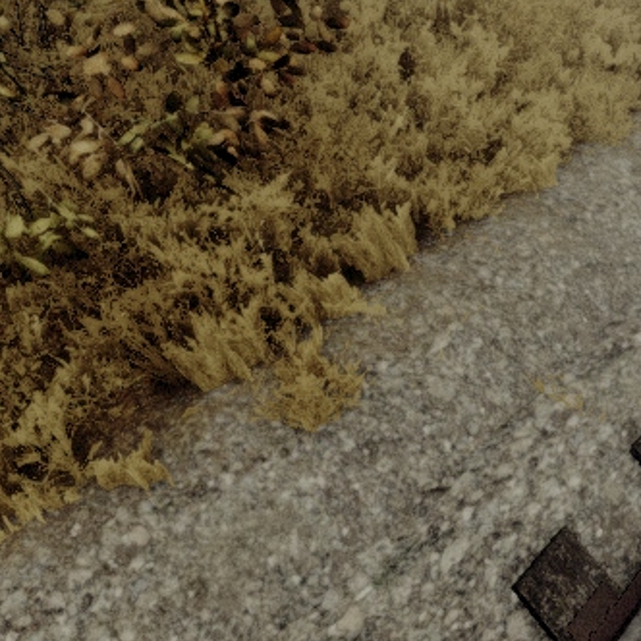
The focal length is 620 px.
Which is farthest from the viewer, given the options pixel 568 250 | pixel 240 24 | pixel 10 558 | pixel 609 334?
pixel 568 250

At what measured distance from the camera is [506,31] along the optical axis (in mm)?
5151

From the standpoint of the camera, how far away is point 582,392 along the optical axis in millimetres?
3473

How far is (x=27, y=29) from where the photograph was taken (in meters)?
4.14

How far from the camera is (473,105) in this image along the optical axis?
4634mm

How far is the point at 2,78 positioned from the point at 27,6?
85 cm

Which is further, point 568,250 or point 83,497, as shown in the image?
point 568,250

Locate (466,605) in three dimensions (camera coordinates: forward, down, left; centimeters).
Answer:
(287, 130, -69)

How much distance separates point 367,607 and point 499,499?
2.70 ft

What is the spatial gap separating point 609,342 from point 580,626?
167 centimetres

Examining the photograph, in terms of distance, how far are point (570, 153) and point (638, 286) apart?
1.46m

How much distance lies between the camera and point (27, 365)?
3599mm

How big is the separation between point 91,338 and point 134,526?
102 cm

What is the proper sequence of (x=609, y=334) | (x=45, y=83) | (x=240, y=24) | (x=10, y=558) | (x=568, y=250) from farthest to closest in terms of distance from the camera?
(x=45, y=83) > (x=568, y=250) > (x=609, y=334) > (x=240, y=24) > (x=10, y=558)

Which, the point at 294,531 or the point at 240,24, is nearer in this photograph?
the point at 294,531

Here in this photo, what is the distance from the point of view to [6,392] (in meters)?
3.62

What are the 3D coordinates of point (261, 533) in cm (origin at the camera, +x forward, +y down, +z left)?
(307, 99, 25)

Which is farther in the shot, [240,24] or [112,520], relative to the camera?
[240,24]

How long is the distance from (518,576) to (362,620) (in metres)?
0.77

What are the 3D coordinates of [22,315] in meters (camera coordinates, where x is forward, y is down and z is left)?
(3.81, -0.05, 1.63)

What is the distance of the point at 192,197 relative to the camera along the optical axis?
166 inches

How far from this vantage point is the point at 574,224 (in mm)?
4150

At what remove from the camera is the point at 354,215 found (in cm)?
414
